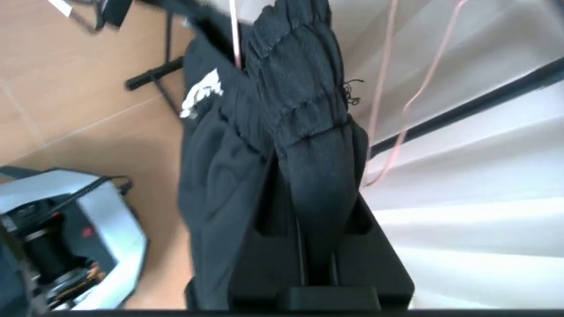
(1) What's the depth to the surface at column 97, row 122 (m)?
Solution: About 1.18 m.
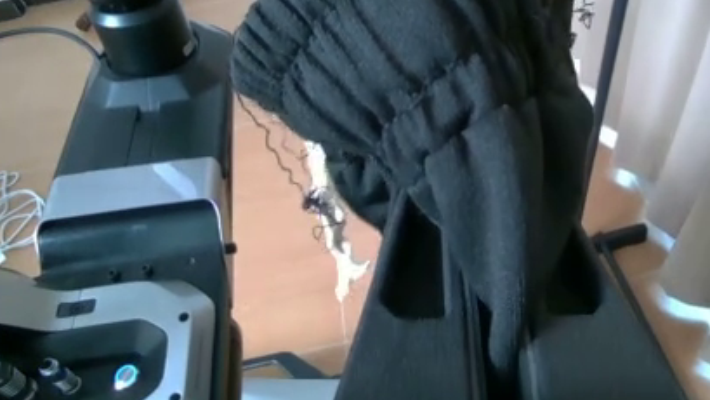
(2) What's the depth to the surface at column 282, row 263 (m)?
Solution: About 1.50 m.
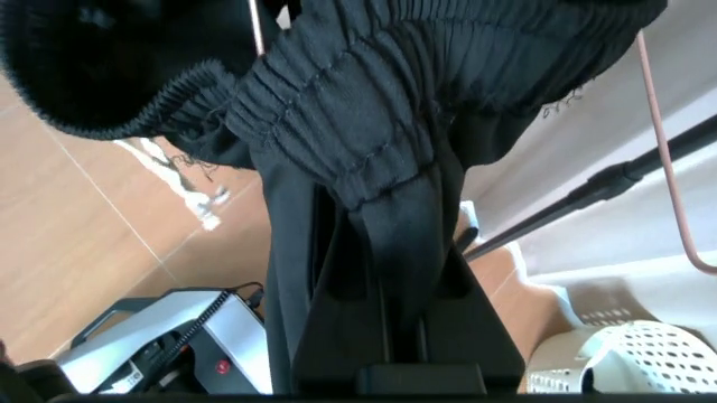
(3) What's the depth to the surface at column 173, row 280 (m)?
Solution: About 1.13 m.
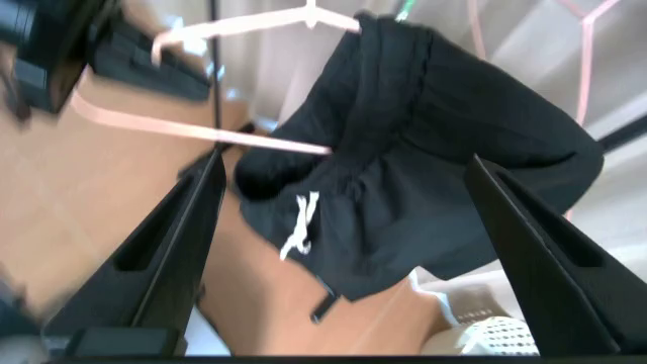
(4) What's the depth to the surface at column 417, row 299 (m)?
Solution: About 1.35 m.
